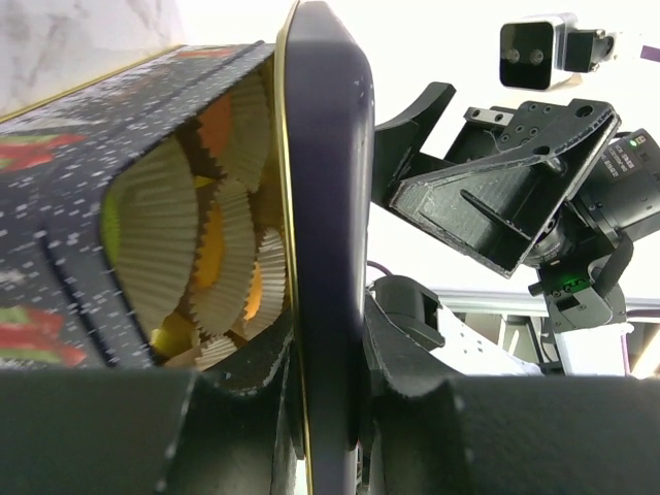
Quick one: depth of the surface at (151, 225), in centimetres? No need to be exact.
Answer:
Estimated at 15cm.
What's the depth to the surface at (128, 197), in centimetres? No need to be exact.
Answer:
It's about 15cm away.
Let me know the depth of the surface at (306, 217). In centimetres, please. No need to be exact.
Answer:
Somewhere near 7cm.
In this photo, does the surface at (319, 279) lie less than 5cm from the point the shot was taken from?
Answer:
no
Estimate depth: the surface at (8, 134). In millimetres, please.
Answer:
The surface at (8, 134) sits about 102mm away.
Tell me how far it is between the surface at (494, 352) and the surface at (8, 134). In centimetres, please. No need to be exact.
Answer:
I get 46cm.
